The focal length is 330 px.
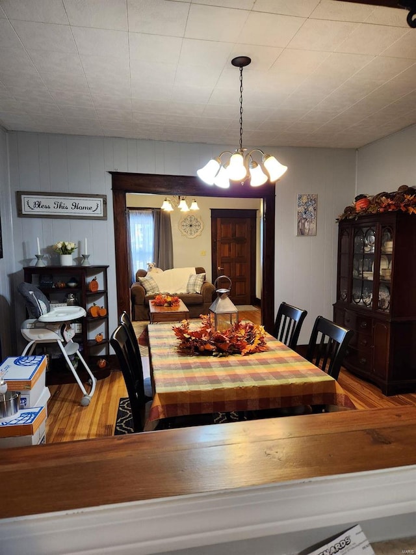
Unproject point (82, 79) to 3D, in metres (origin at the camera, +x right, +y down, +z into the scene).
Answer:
(-0.88, -1.38, 2.31)

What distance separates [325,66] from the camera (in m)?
2.17

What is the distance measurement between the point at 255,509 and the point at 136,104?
2.91m

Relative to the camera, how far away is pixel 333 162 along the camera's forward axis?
4.09m

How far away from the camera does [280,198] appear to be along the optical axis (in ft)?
13.2

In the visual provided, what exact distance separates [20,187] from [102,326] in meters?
1.71

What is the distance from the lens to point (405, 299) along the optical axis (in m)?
3.15

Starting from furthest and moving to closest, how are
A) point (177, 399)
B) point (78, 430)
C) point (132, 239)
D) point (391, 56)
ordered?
point (132, 239)
point (78, 430)
point (391, 56)
point (177, 399)

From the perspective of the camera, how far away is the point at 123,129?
335 centimetres

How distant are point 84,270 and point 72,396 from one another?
1.22 metres

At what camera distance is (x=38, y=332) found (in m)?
2.91

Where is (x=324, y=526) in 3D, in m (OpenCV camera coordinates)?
(0.22, 0.46, 0.62)

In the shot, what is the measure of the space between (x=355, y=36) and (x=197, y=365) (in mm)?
2038

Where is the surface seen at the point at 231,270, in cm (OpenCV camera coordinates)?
(55, -17, 769)

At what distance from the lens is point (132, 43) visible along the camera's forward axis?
6.26ft

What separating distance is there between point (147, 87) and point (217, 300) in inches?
65.4

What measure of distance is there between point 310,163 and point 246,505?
4.06m

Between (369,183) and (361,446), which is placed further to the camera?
(369,183)

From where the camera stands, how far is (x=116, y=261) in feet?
12.3

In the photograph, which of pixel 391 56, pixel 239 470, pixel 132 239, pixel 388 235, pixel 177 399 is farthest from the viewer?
pixel 132 239

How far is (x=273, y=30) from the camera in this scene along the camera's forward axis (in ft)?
5.91

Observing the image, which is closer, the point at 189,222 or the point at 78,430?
the point at 78,430

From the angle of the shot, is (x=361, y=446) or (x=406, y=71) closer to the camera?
(x=361, y=446)
